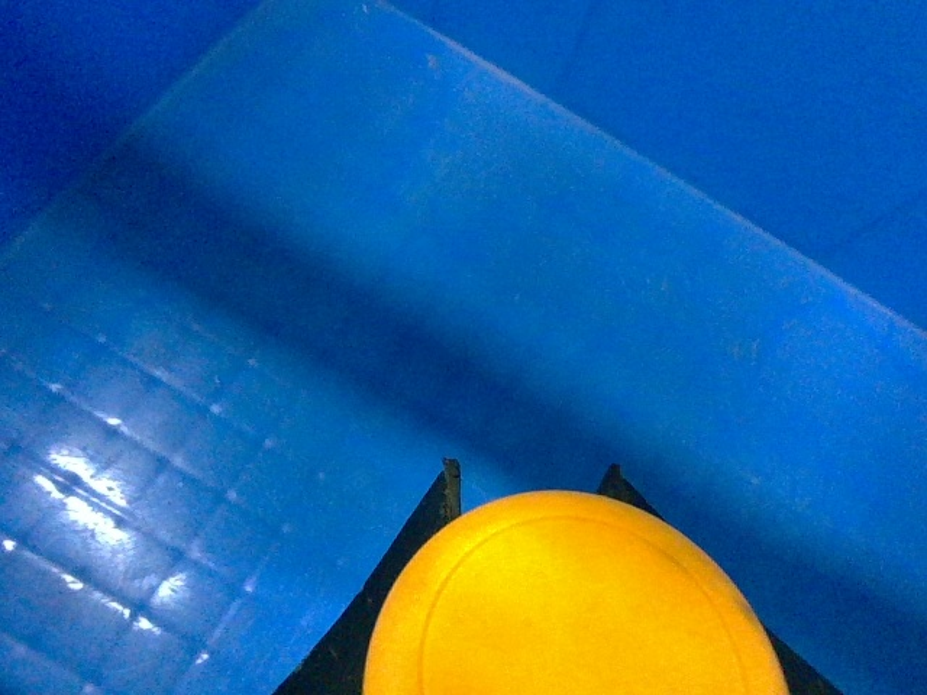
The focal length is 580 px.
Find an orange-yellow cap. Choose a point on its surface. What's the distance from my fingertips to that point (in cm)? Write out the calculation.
Where the fingertips would meet: at (524, 496), depth ~ 10.1 cm
Orange-yellow cap: at (572, 600), depth ~ 6.3 cm
Ahead = object depth - fingertip depth = 6.3 - 10.1 = -3.8 cm
Right of the fingertips ~ 0.2 cm
Down from the fingertips ~ 0.3 cm
Total distance = sqrt(ahead**2 + right**2 + down**2) = sqrt((-3.8)**2 + 0.2**2 + 0.3**2) = 3.8 cm
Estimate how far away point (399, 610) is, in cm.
6.1
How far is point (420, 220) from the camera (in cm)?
23.9
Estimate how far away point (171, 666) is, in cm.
18.0
